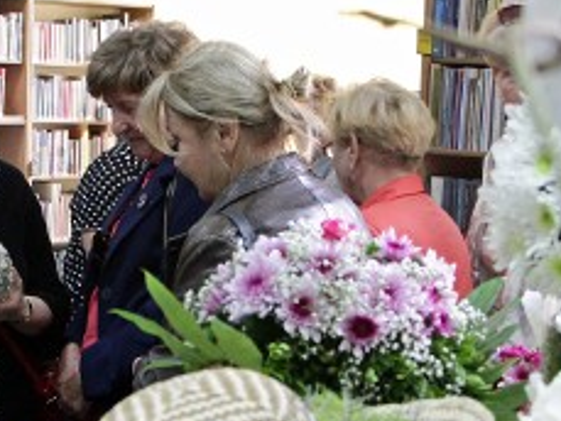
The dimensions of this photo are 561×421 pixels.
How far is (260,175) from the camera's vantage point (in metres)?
2.19

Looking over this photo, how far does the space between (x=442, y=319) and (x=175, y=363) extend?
0.81 feet

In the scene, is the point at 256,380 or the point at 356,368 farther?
the point at 356,368

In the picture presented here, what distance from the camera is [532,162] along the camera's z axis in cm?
99

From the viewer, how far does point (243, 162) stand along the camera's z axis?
229 cm

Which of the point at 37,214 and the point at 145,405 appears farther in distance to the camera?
the point at 37,214

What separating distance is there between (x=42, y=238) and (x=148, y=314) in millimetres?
687

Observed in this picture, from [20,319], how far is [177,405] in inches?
72.1

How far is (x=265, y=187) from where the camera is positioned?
2165 mm

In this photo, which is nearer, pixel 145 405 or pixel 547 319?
pixel 145 405

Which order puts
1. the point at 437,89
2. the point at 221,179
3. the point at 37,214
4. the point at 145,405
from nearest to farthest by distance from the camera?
the point at 145,405, the point at 221,179, the point at 37,214, the point at 437,89

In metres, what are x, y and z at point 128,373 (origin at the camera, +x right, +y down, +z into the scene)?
(-0.25, 0.26, 2.30)

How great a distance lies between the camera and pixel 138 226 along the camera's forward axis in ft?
8.40

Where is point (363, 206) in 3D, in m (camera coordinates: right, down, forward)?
(0.19, -0.01, 3.32)

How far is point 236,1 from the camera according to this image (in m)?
7.64

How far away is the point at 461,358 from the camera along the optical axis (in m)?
1.37

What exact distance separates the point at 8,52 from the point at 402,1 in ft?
7.41

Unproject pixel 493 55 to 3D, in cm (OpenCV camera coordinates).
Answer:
(8, -6, 54)

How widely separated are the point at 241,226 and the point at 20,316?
29.2 inches

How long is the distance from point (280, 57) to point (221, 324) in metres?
6.20

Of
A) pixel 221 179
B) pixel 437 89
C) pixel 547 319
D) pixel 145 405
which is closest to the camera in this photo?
pixel 145 405

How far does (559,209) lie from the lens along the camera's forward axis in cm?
99

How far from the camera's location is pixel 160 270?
2513 mm
